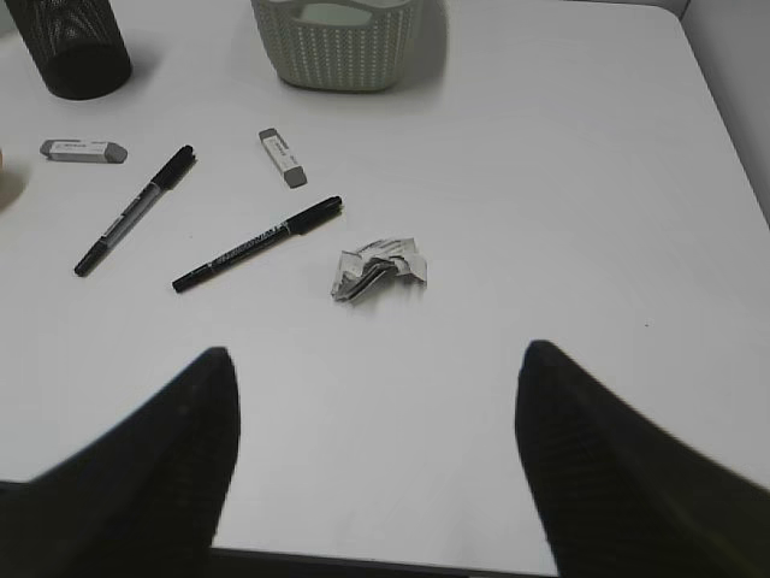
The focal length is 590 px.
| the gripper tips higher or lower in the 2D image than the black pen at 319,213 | lower |
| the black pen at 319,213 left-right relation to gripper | left |
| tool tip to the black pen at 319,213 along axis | 13 inches |
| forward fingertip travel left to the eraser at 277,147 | 15 inches |
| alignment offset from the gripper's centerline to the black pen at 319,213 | 2 inches left, 3 inches down |
